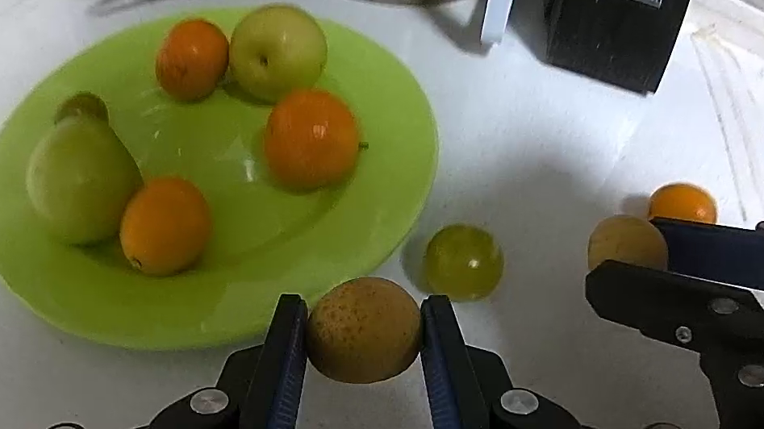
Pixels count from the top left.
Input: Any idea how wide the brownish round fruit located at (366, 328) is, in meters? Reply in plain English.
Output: It measures about 0.026 metres.
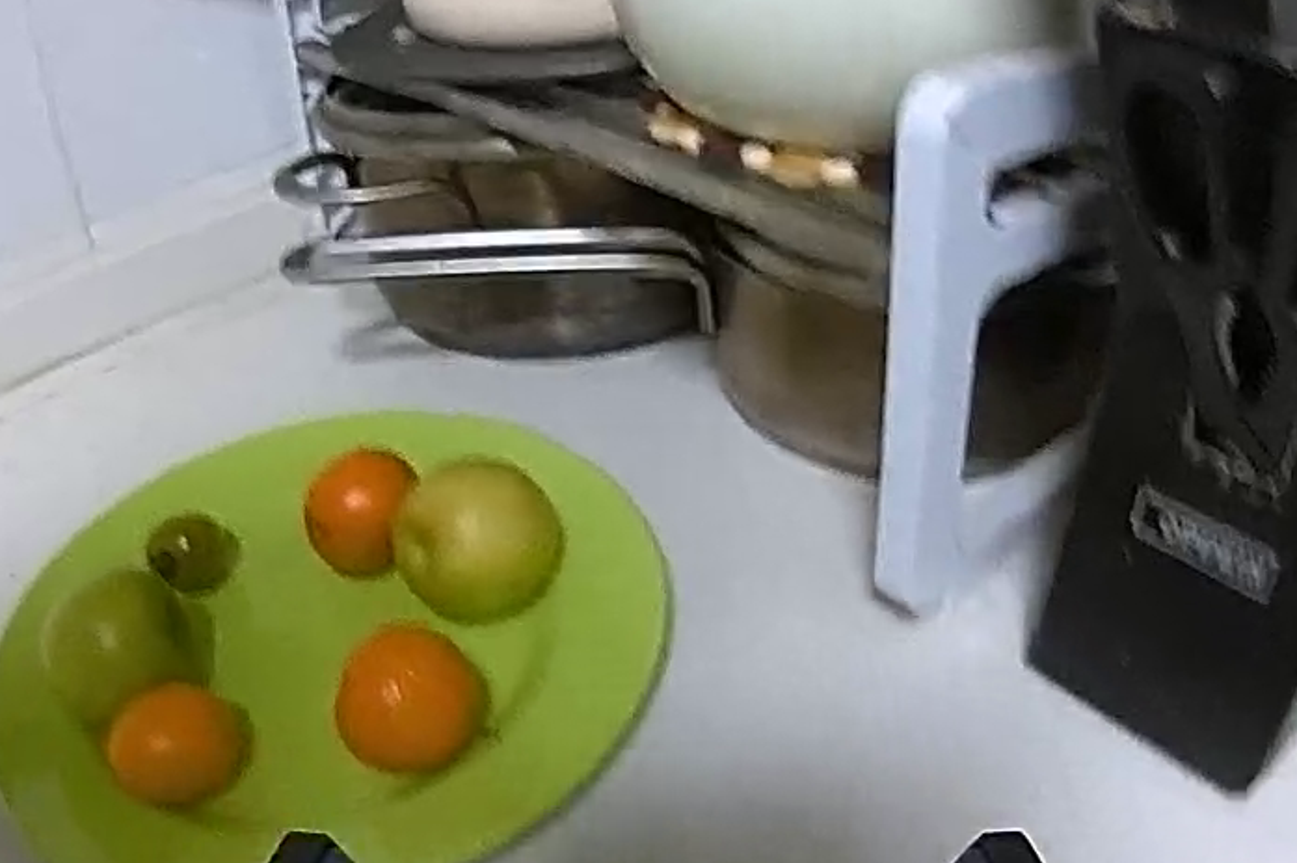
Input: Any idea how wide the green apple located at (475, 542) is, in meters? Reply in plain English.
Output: It measures about 0.050 metres.
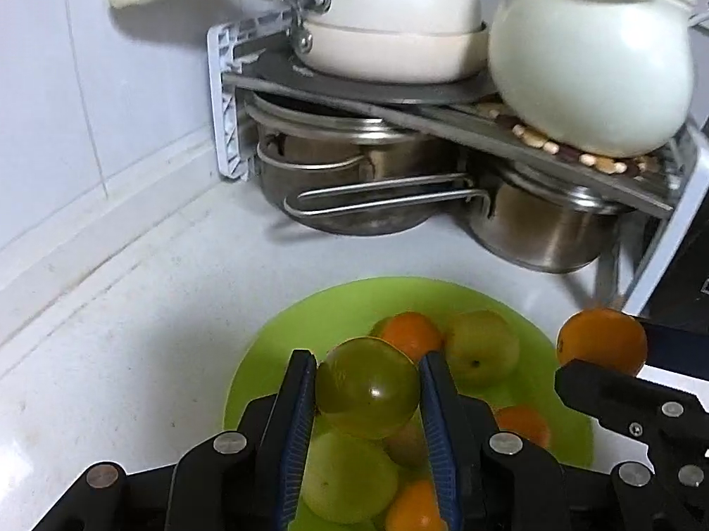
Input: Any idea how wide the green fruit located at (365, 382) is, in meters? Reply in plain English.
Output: It measures about 0.028 metres.
